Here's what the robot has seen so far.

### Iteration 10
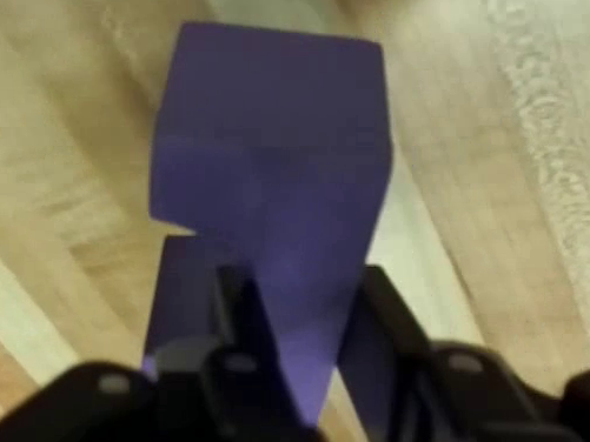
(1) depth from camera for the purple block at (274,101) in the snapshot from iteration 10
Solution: 15.4 cm
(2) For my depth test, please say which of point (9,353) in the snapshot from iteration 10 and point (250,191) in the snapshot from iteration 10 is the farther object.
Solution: Point (9,353) in the snapshot from iteration 10

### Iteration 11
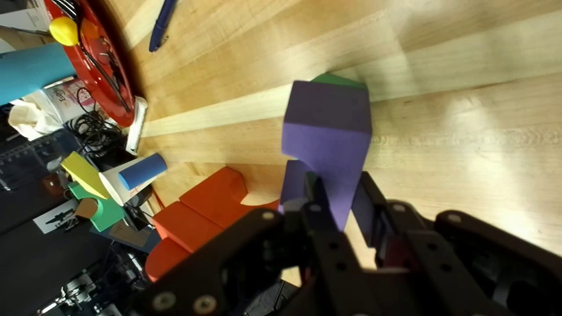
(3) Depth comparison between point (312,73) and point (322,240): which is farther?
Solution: Point (312,73)
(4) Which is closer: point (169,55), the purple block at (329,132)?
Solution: The purple block at (329,132)
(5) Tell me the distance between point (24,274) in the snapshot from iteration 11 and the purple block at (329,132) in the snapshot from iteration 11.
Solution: 561.0 cm

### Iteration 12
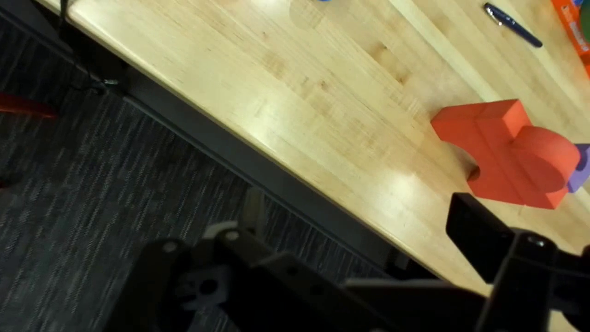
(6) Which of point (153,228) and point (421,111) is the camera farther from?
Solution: Point (153,228)
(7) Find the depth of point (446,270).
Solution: 51.7 cm
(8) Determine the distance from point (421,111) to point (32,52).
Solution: 136.4 cm
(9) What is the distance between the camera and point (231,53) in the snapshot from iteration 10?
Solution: 16.3 cm
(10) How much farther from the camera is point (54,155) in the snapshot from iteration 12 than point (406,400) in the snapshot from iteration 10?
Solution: 111.3 cm
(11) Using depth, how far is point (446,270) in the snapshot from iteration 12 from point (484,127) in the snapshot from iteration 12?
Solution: 22.9 cm
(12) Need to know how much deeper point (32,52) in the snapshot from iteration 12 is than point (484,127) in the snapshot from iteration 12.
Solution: 78.4 cm
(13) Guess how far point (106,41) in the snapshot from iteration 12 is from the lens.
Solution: 34.8 cm
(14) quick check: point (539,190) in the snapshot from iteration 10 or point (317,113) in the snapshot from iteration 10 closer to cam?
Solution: Point (317,113) in the snapshot from iteration 10
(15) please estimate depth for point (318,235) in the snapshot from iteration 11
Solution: 10.1 cm
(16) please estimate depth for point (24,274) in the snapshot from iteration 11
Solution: 429.6 cm
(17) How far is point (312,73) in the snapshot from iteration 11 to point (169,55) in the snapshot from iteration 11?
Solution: 21.4 cm
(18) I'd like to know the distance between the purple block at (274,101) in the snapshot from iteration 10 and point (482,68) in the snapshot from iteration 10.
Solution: 6.1 cm
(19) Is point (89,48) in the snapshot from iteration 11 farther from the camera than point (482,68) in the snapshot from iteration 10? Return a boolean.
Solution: True
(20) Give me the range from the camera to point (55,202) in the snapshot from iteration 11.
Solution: 523.1 cm
